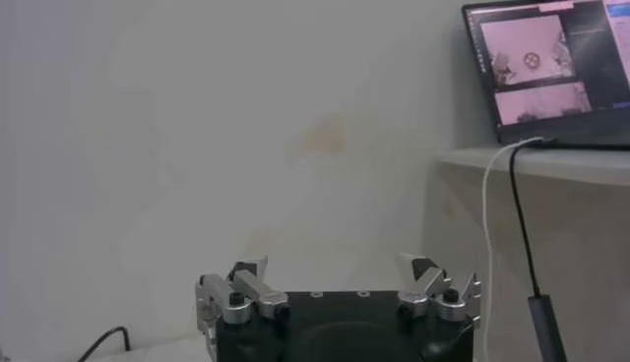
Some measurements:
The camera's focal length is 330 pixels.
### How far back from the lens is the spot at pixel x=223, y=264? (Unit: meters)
0.583 m

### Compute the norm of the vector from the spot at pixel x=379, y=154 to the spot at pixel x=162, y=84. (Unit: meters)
0.400 m

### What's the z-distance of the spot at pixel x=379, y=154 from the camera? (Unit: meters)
0.614 m

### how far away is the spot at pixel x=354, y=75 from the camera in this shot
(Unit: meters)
0.595 m

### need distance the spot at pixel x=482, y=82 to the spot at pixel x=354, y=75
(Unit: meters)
0.226 m

